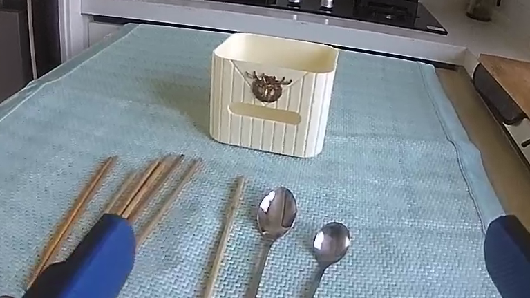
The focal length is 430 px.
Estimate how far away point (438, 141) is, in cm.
66.9
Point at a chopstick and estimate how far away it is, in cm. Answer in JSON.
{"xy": [239, 184], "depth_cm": 49.0}
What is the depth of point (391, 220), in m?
0.48
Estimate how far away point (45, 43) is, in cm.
102.7
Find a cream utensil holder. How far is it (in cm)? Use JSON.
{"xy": [270, 84], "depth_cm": 53.9}
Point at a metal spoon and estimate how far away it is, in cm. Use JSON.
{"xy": [332, 240], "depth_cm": 40.8}
